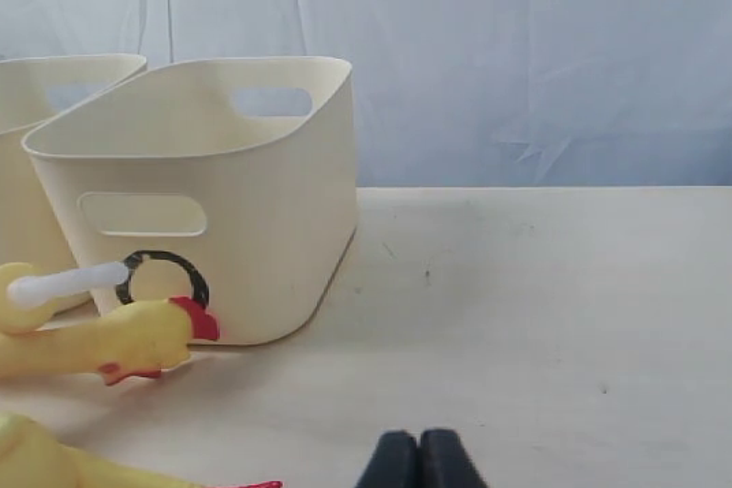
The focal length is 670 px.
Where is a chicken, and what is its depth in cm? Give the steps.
Position in the image: (142, 338)
Endpoints: (95, 320), (106, 383)
Apparent span = sqrt((106 - 95)**2 + (383 - 320)**2) = 64 px
Actual span ~ 4.1 cm
Distance from the camera = focal length * actual span / apparent span = 670 * 4.1 / 64 = 42.9 cm
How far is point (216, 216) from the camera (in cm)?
39.9
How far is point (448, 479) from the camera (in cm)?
9.6
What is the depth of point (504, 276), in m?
0.529
